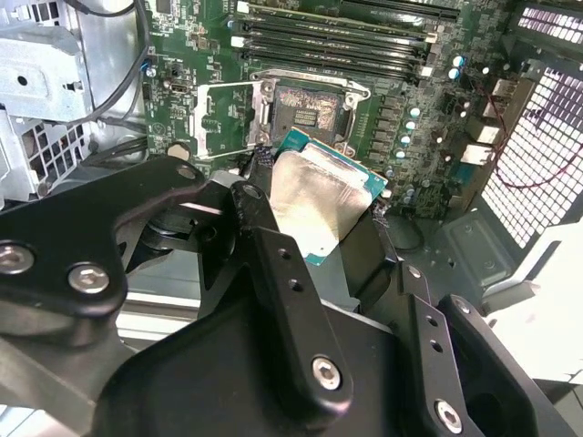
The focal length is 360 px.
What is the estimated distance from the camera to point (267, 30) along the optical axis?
27.8 centimetres

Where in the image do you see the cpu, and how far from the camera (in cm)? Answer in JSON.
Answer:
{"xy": [319, 205], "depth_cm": 14.0}

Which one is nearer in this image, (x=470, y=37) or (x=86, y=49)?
(x=470, y=37)

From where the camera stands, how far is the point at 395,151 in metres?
0.33

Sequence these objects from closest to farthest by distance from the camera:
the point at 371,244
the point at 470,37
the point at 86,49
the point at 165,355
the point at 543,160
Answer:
the point at 165,355 → the point at 371,244 → the point at 543,160 → the point at 470,37 → the point at 86,49

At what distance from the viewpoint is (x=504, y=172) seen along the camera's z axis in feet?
0.95

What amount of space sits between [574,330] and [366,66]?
10.13 inches

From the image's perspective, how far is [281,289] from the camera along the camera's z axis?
0.07 metres

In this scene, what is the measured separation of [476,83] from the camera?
0.968 feet

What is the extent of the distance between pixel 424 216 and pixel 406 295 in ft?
0.99

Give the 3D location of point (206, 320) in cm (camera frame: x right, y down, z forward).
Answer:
(-1.6, 2.0, 7.1)

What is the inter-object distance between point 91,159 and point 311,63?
0.752 ft

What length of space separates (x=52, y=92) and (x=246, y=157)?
0.531 feet

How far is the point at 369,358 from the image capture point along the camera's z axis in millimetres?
78

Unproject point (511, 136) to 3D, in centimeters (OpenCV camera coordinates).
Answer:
(17.8, -6.5, 28.8)

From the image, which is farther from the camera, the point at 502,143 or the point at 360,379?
the point at 502,143

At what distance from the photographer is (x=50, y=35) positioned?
0.23 m

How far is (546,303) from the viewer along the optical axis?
0.25 meters
